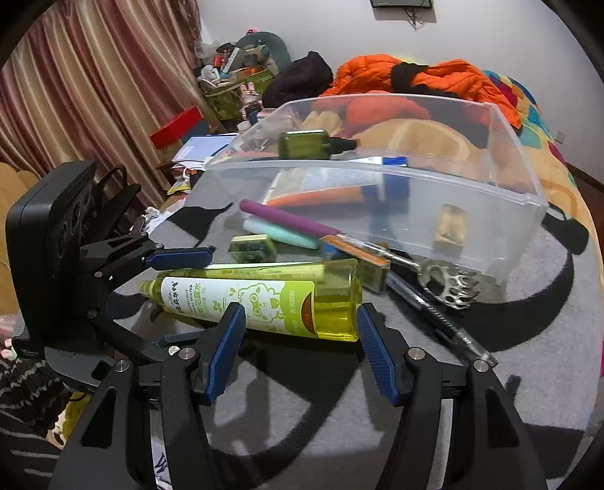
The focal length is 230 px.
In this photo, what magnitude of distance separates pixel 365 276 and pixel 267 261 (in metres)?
0.08

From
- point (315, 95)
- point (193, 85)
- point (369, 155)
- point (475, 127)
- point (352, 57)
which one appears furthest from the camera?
point (193, 85)

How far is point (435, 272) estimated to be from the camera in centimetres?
14.3

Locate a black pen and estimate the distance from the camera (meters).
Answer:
(434, 313), 0.121 meters

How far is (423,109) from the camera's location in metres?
0.18

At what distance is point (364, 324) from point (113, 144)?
1.89 metres

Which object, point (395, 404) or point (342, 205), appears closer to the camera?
point (395, 404)

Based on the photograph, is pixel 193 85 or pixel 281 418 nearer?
pixel 281 418

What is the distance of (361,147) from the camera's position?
263 mm

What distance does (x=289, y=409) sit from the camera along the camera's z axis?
119 millimetres

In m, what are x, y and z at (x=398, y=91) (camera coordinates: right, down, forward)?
(0.289, -0.452, 0.505)

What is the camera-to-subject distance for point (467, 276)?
13.2 centimetres

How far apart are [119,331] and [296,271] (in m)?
0.11

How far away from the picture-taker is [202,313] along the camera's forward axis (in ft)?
0.51

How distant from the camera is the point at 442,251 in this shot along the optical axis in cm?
13.7

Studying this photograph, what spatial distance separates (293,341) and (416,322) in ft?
0.27

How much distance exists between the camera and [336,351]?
13.5cm

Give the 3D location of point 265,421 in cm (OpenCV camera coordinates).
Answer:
(-2.0, 10.8, 11.7)
